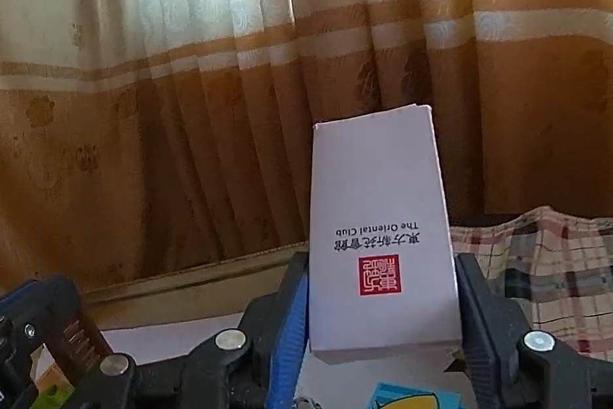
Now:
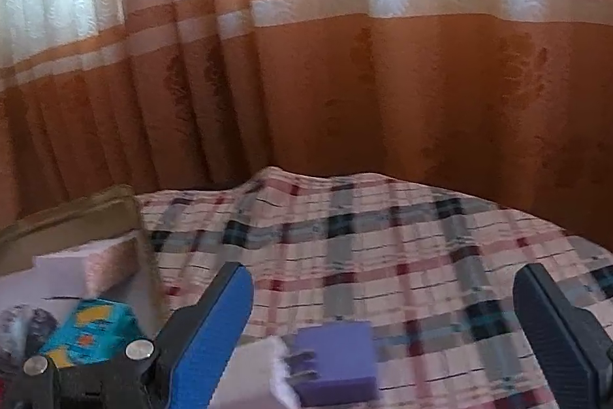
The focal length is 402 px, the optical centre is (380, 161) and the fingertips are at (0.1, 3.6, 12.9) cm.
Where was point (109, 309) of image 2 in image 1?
[432, 401]
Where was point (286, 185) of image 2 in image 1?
[557, 227]
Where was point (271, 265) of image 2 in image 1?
[572, 323]
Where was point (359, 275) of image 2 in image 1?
out of view
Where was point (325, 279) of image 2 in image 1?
out of view
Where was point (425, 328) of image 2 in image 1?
out of view
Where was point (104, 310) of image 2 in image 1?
[425, 403]
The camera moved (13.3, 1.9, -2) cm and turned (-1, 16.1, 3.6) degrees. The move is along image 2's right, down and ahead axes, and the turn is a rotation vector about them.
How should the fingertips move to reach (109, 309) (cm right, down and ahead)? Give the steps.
Same point in image 1: (432, 401)
Lens distortion: too large to triangulate
Estimated depth ≈ 16.9 cm
Right of the camera ≈ -14.6 cm
Down from the camera ≈ 8.0 cm
From the fingertips = (right, down, depth) - fingertips = (-14.6, 8.0, 16.9) - (0.1, 3.6, 12.9) = (-14.7, 4.4, 4.0) cm
Is that point where the fingertips would close? no
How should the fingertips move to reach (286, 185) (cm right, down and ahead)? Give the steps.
Same point in image 1: (557, 227)
Lens distortion: too large to triangulate
Estimated depth ≈ 33.0 cm
Right of the camera ≈ -7.9 cm
Down from the camera ≈ 2.0 cm
From the fingertips = (right, down, depth) - fingertips = (-7.9, 2.0, 33.0) - (0.1, 3.6, 12.9) = (-8.0, -1.6, 20.1) cm
Is that point where the fingertips would close? no
